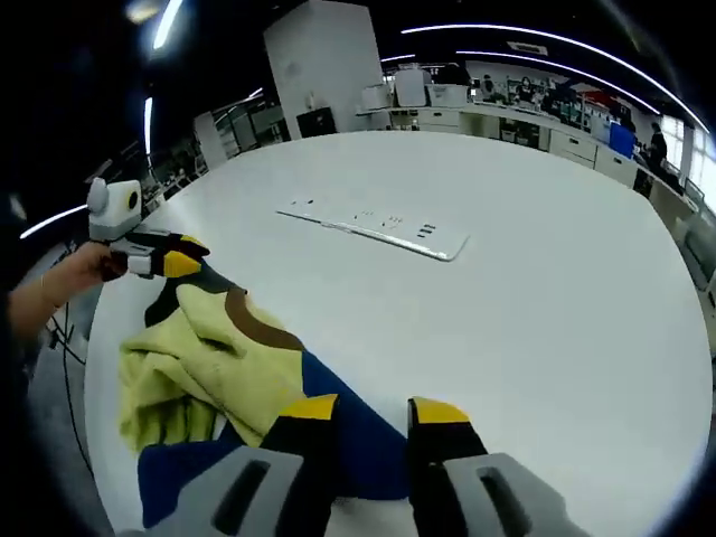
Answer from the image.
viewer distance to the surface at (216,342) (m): 0.133
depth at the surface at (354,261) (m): 0.232
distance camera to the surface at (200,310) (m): 0.154
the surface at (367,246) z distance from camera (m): 0.244
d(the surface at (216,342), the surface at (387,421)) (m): 0.122
